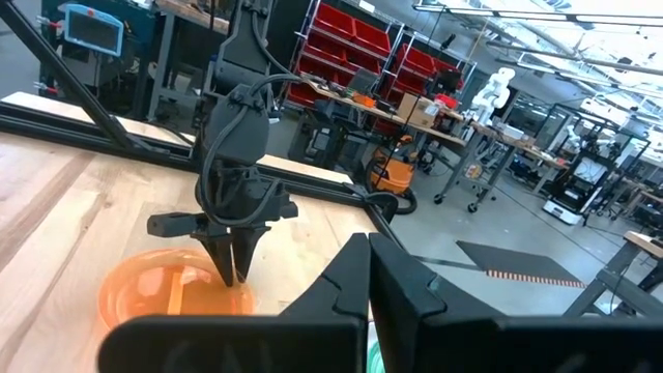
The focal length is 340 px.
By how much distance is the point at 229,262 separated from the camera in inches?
15.84

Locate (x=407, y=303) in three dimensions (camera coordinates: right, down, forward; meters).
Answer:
(0.014, 0.022, 0.064)

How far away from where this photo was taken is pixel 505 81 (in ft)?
10.889

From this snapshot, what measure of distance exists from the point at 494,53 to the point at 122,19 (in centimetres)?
527.9

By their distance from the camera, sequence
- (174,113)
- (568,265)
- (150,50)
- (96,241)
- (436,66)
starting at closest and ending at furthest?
(96,241)
(150,50)
(174,113)
(568,265)
(436,66)

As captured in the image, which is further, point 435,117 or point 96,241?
point 435,117

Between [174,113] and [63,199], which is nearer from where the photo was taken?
[63,199]

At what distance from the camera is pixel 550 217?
5202 mm

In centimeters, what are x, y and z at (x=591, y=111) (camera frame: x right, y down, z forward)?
(406.2, -121.6, 523.0)

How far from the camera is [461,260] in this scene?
2774 millimetres

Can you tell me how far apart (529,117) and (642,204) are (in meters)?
2.026

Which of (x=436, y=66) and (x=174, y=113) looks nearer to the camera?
(x=174, y=113)

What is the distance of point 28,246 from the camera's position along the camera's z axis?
0.360 meters

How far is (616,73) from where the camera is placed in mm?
4961

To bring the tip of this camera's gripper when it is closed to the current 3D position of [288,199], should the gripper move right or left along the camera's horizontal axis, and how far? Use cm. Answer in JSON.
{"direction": "left", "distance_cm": 6.2}

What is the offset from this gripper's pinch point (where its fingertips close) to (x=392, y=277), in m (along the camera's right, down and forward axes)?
(0.003, 0.001, -0.035)

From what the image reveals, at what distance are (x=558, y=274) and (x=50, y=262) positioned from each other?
12.978 ft

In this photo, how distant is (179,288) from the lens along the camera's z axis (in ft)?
1.239

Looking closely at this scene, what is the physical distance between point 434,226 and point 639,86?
426.6 cm

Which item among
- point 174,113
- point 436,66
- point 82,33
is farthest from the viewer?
point 436,66

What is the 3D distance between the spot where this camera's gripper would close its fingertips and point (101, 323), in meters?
0.328

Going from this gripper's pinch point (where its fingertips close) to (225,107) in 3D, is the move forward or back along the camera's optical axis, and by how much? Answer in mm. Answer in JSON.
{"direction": "forward", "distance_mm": 212}

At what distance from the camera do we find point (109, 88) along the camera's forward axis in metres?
2.498

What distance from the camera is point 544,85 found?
541.7cm

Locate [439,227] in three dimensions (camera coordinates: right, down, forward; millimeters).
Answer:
(1032, 376, 3244)

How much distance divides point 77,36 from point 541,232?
5.098 metres

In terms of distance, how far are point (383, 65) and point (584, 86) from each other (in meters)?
3.451
